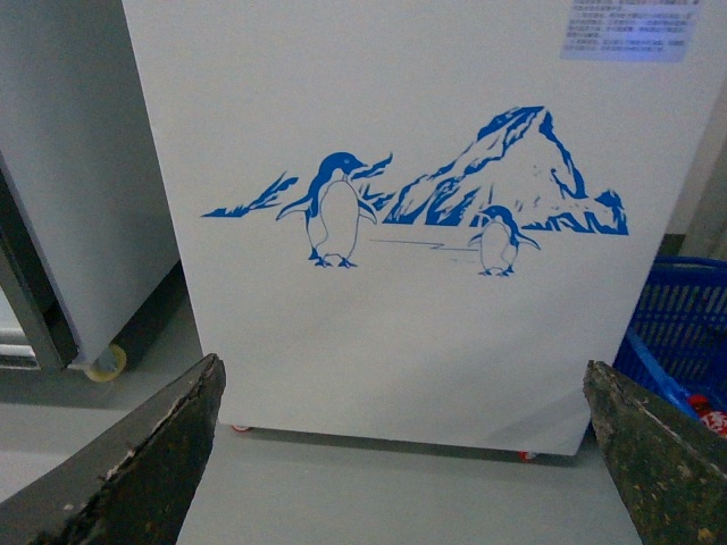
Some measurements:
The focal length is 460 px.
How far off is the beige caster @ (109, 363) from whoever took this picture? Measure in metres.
0.746 metres
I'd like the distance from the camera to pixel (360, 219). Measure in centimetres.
44.5 centimetres
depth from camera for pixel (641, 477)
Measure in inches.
3.2 inches
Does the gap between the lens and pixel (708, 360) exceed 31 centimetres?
yep
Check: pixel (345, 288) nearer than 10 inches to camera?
nope
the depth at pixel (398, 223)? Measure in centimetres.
44.4 centimetres
